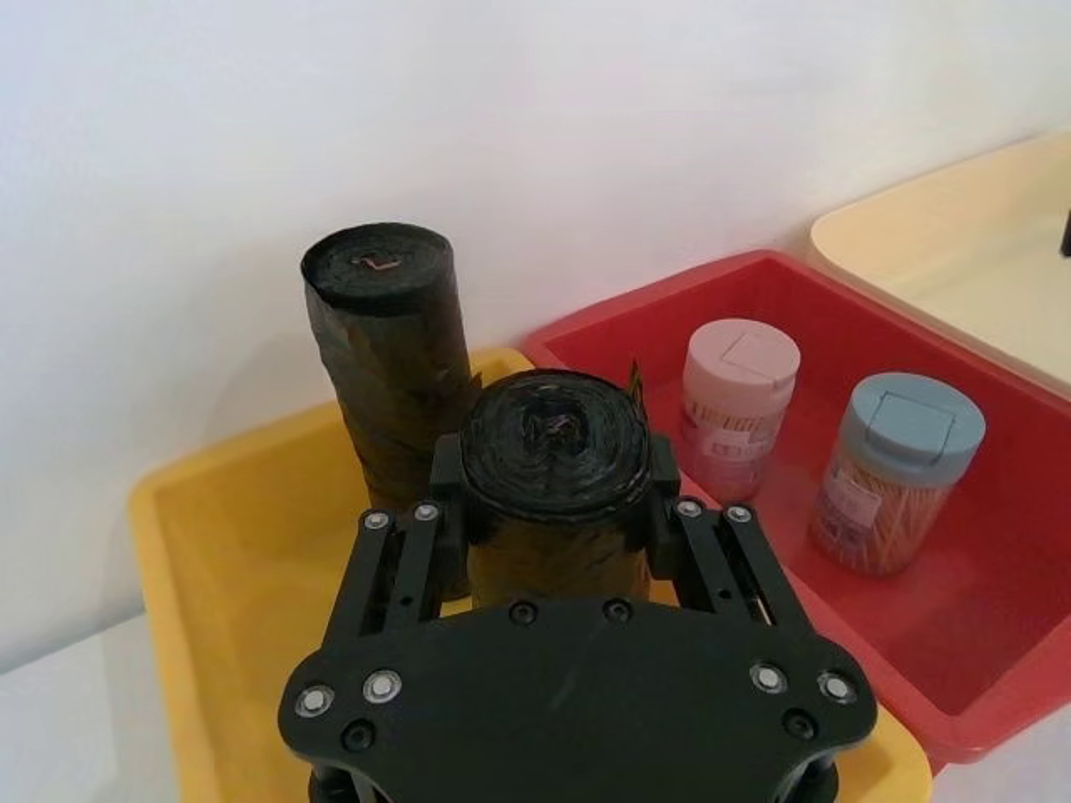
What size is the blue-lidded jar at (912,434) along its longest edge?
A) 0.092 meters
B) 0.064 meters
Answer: A
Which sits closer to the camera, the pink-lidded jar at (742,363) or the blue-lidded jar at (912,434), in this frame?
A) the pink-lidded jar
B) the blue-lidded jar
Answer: B
